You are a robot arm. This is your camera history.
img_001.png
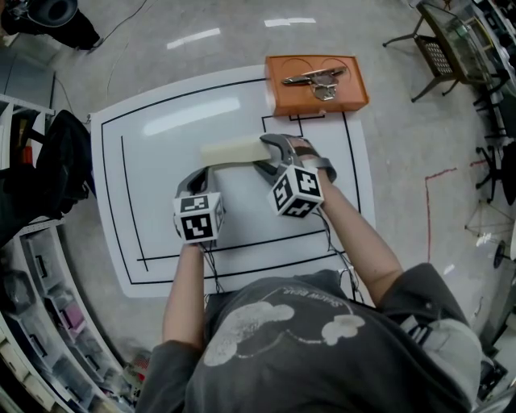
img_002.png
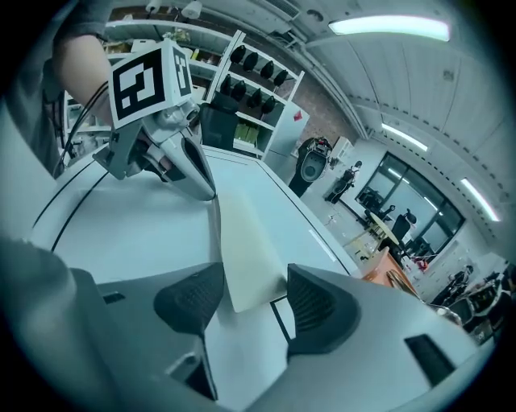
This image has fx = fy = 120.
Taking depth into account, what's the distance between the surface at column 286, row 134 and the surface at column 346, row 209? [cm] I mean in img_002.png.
337.8 centimetres
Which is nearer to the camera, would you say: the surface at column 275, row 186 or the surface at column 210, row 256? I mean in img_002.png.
the surface at column 210, row 256
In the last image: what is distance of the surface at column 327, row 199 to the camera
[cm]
334.6 centimetres
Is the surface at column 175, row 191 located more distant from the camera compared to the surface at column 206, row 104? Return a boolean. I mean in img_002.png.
false
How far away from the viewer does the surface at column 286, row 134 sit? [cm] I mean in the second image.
179.6 centimetres
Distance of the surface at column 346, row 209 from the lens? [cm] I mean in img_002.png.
357.0 centimetres
